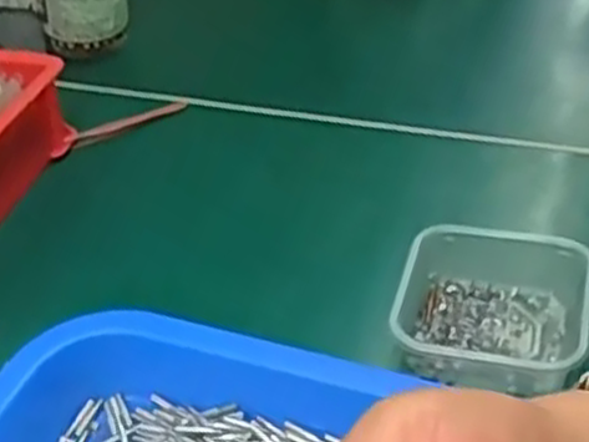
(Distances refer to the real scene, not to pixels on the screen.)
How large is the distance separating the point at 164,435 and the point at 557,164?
267 millimetres

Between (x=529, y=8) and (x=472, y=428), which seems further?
(x=529, y=8)

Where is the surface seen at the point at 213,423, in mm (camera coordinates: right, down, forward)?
(-33, 84, 373)

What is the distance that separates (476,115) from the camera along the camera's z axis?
97.6 centimetres

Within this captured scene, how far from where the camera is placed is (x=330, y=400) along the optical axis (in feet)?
1.18

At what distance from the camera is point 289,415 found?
366mm

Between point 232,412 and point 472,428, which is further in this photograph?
point 232,412

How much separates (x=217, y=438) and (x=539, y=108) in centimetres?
69.2

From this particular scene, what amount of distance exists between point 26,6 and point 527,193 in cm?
36.1

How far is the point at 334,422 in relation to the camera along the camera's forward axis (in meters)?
0.36

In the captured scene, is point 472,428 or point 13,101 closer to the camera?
point 472,428

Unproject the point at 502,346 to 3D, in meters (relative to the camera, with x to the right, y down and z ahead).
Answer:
(0.092, 0.056, 0.406)

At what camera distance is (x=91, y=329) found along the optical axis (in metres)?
0.39

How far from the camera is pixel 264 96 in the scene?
0.94m

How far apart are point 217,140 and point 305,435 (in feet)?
0.81

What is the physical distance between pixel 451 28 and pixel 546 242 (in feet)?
1.58

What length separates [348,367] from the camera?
1.175 feet

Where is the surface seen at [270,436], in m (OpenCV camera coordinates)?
(-0.010, 0.088, 0.366)

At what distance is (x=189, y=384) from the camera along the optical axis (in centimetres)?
38.1

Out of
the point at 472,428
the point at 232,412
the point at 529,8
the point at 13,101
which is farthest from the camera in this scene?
the point at 529,8

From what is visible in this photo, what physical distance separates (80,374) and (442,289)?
17.2 centimetres

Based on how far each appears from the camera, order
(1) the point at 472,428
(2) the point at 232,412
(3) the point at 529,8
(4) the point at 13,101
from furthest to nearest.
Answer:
(3) the point at 529,8, (4) the point at 13,101, (2) the point at 232,412, (1) the point at 472,428

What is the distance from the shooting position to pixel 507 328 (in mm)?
413
